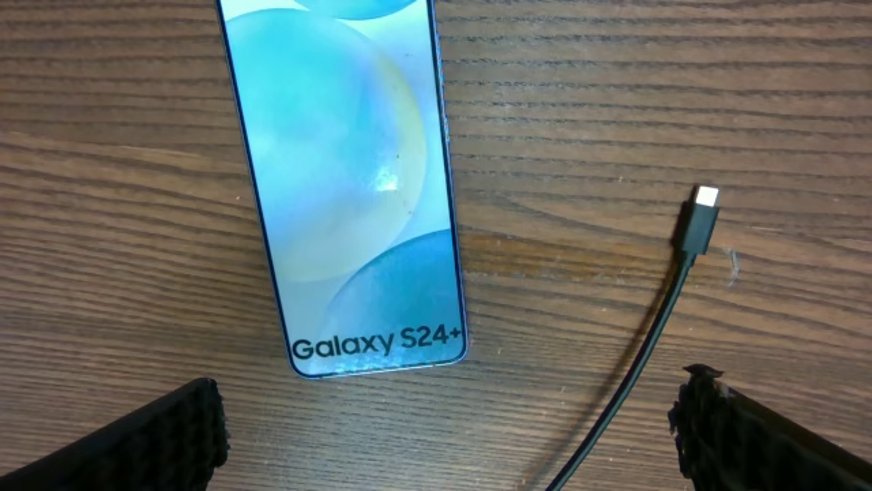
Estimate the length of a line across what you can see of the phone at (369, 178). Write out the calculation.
Real span ≈ 7.4 cm
Opposite edges: (255, 190), (449, 170)
Apparent span = √((449 - 255)² + (190 - 170)²) = 195 px
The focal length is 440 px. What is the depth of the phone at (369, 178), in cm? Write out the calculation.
Distance = focal length · real span / apparent span = 440 · 7.4 / 195 = 16.7 cm
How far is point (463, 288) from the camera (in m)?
0.179
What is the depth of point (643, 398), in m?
0.202
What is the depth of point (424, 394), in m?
0.198
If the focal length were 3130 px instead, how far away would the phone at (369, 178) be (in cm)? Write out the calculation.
Distance = focal length · real span / apparent span = 3130 · 7.4 / 195 = 118.8 cm
